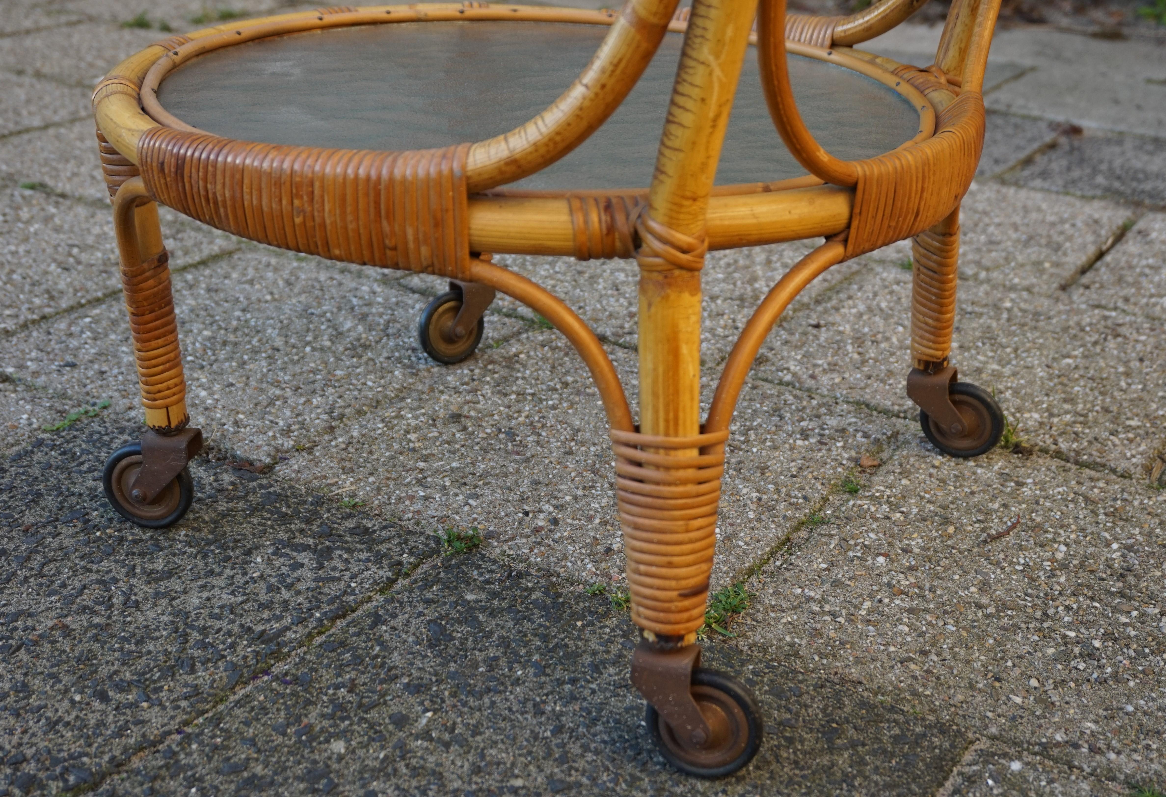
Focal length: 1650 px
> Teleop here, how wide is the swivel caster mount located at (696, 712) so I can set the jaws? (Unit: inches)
Approximately 1.9 in.
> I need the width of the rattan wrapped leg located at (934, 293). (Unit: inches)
Approximately 1.0 in.
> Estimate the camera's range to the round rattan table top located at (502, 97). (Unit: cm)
Approximately 89.1 cm.
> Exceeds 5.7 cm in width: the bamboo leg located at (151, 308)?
No.
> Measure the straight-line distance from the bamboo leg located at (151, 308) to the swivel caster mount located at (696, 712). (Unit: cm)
Approximately 36.9 cm.
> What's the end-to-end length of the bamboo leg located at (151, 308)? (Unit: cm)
Approximately 13.7 cm.
